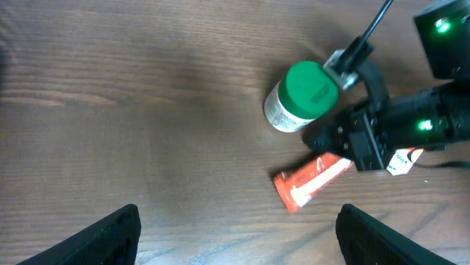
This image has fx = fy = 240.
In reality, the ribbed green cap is 2.5 inches wide.
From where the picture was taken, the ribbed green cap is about 10.6 inches away.
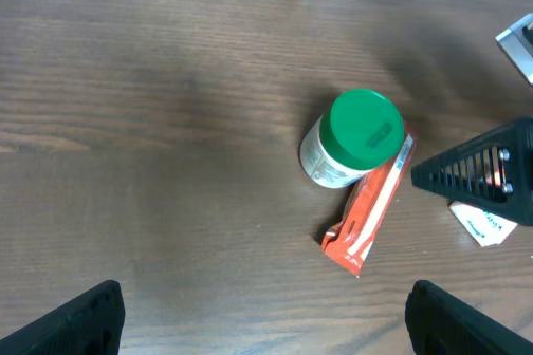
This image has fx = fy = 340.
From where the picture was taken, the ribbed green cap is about 10.8 inches away.
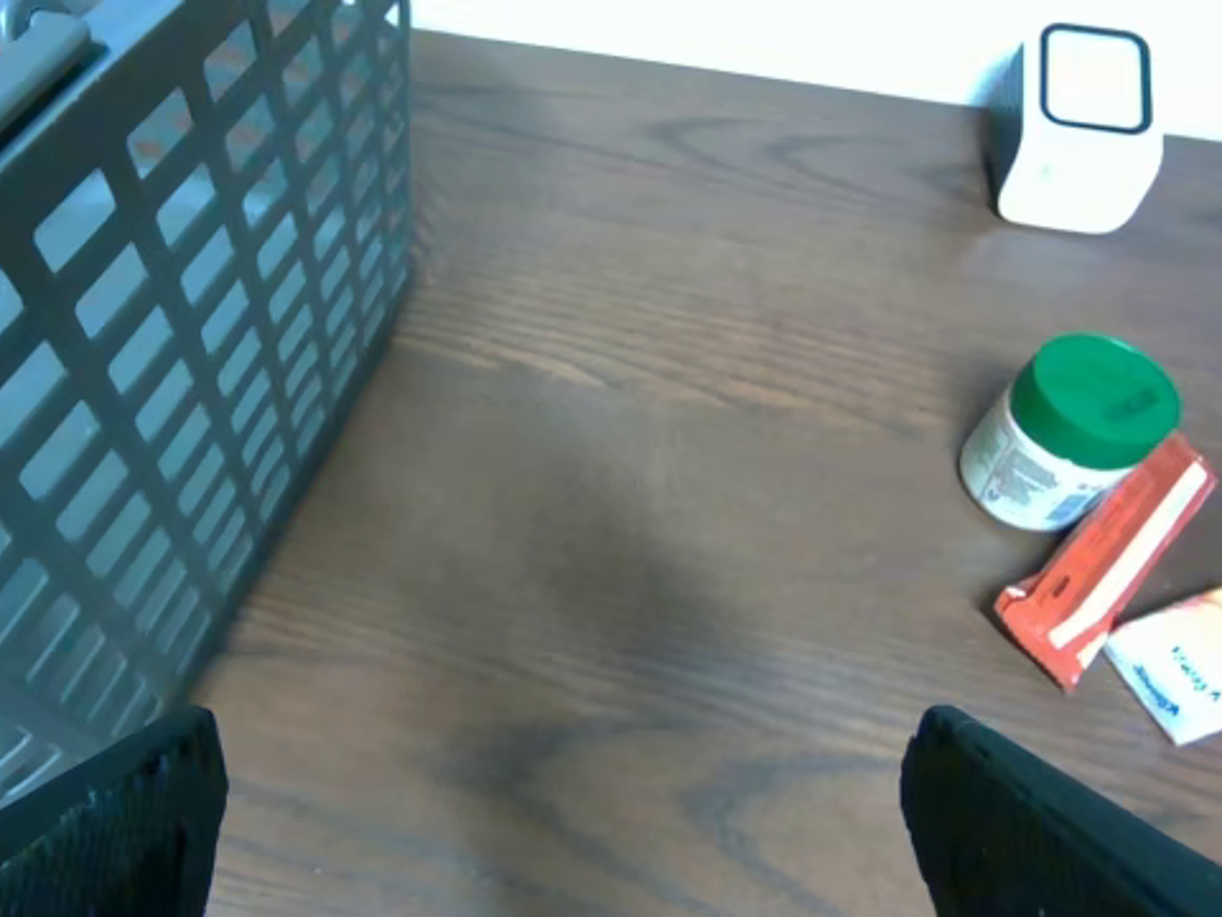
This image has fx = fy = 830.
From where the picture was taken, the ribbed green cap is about 14.6 inches away.
